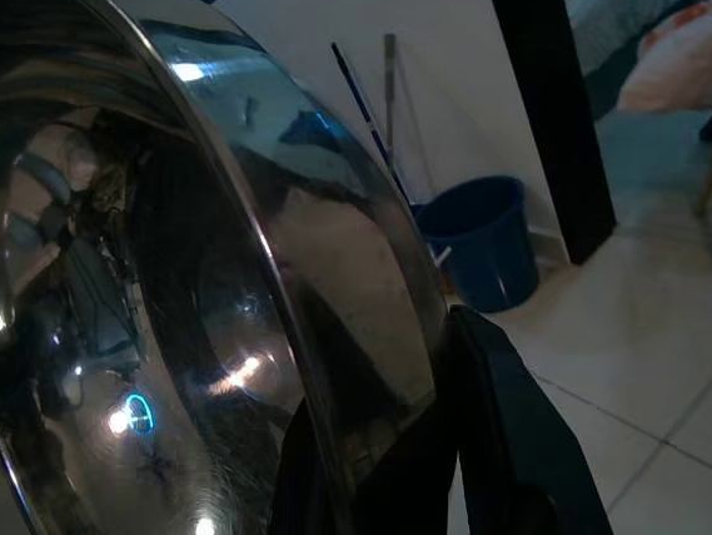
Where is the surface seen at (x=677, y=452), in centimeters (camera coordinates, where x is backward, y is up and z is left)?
(-86.4, -31.4, -54.6)

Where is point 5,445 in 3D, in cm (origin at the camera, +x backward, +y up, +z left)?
(-17.3, -6.0, 11.9)

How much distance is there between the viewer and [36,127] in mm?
148

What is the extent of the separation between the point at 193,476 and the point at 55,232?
9.4 cm

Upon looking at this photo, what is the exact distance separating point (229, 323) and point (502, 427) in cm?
11.2

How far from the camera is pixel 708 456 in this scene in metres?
0.842

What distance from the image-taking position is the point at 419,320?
72 millimetres

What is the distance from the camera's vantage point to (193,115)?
2.39 inches

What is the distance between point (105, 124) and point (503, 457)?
0.445 ft

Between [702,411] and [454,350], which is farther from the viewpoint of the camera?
[702,411]

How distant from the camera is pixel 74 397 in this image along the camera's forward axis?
17.9 cm

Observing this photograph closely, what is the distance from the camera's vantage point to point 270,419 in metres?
0.156

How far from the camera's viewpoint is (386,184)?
77mm

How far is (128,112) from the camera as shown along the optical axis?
134mm

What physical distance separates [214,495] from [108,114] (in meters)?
0.120

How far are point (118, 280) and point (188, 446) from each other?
61mm

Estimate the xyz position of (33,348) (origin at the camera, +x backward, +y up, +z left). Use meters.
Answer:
(-0.179, -0.029, 0.113)

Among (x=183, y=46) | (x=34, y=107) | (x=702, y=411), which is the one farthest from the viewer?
(x=702, y=411)

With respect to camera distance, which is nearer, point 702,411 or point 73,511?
point 73,511

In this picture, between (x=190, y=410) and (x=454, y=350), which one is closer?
(x=454, y=350)

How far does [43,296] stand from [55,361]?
0.023m

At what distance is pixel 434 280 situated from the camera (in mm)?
80

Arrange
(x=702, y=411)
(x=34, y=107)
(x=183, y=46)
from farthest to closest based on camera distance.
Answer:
(x=702, y=411) > (x=34, y=107) > (x=183, y=46)
